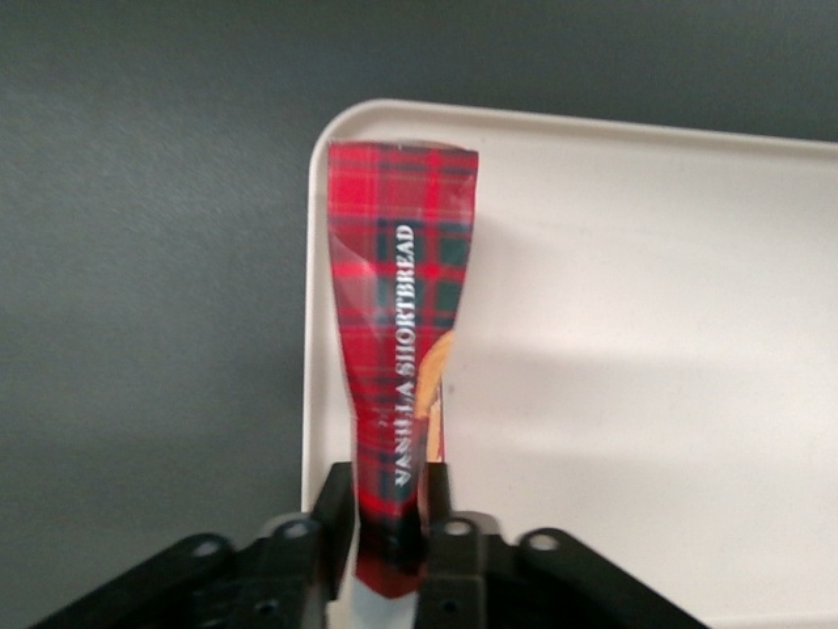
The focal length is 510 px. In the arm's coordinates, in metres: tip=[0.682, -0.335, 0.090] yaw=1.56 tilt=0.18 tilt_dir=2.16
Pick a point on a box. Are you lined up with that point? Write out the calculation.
Box: at (400, 354)
Spot straight below the gripper: (385, 484)
Offset right in the picture ≈ 0.002 m
Offset up in the picture ≈ 0.046 m
Picture right, in the arm's axes = (cos(yaw), sin(yaw)) = (cos(1.56), sin(1.56)) = (0.011, 1.000)
Picture up, in the arm's axes = (-sin(yaw), cos(yaw)) = (-1.000, 0.011)
Move = offset right × picture right + offset up × picture up = 0.002 × (0.011, 1.000) + 0.046 × (-1.000, 0.011) = (-0.046, 0.003) m
New position = tip + move = (0.682, -0.335) + (-0.046, 0.003) = (0.636, -0.332) m
Length of the move = √((-0.046)² + 0.003²) = 0.046 m
Lined up (within 0.02 m)? 0.046 ≥ 0.02, so no
